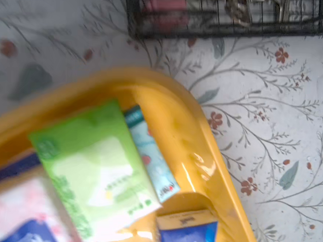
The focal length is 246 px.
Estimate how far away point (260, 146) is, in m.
0.25
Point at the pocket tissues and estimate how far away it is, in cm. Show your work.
Pixel: (97, 169)
Edge pixels: (72, 117), (121, 229)
Apparent span = sqrt((121 - 72)^2 + (229 - 117)^2) = 122 px
Physical span ≈ 7.0 cm
Distance = focal length * physical span / apparent span = 246 * 7.0 / 122 = 14.1 cm
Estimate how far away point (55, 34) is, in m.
0.18
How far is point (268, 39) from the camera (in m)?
0.23
